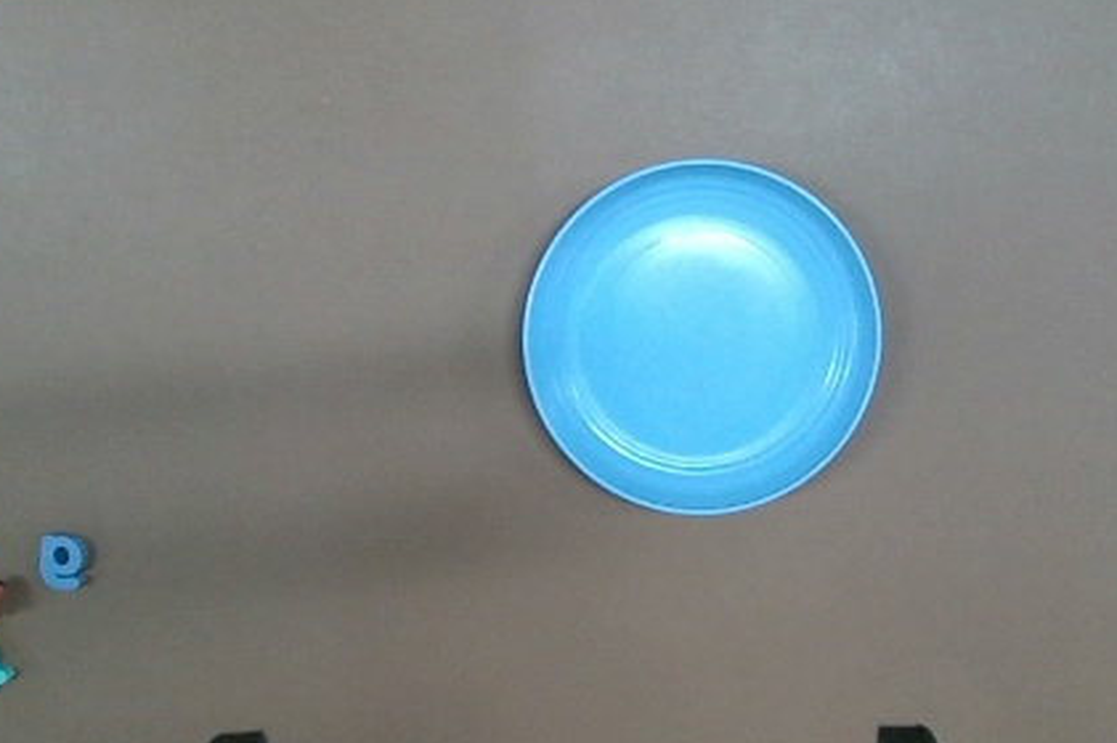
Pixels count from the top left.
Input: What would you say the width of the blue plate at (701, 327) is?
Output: 19.7 cm
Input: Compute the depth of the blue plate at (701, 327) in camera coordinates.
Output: 58.6 cm
